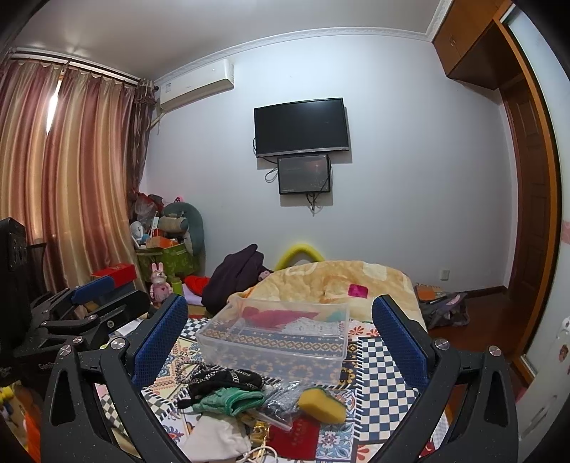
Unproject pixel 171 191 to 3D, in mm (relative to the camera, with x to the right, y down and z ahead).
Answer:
(-1080, -458, 2021)

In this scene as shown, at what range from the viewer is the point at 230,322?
45.1 centimetres

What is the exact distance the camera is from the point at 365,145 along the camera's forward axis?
150.3 centimetres

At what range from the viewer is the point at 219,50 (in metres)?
1.589

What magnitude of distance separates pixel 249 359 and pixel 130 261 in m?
1.809

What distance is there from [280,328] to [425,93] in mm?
2042

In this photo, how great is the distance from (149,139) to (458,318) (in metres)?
3.395

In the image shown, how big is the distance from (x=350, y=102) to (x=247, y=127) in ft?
2.899

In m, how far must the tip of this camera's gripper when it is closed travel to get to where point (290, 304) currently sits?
0.340

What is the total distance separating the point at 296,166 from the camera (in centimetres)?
160.2

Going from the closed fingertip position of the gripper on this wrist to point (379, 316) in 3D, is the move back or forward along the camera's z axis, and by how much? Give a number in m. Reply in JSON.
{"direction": "back", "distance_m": 0.029}

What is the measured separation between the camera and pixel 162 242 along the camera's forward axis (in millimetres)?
1607

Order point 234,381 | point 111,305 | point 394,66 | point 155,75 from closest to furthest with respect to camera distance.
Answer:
point 111,305 → point 234,381 → point 394,66 → point 155,75

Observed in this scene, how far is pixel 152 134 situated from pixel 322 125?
1.845 metres

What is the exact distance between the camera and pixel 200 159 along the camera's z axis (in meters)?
1.884

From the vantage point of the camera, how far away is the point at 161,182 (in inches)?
80.36

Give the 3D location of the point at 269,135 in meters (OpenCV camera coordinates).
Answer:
(-0.071, -0.795, 1.615)

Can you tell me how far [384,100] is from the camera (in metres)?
1.379

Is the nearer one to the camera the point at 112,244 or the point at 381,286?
the point at 381,286

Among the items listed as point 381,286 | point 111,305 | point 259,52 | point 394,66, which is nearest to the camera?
point 111,305

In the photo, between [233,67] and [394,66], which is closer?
[394,66]

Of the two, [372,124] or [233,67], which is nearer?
[372,124]

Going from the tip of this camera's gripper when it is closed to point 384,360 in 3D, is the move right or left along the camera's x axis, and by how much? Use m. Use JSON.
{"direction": "right", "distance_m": 0.192}

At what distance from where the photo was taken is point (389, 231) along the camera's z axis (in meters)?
1.572

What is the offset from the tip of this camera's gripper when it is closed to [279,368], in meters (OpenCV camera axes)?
(0.001, 0.175, 0.179)

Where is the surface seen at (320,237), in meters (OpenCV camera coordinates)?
(0.332, 0.012, 1.730)

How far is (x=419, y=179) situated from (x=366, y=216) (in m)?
0.539
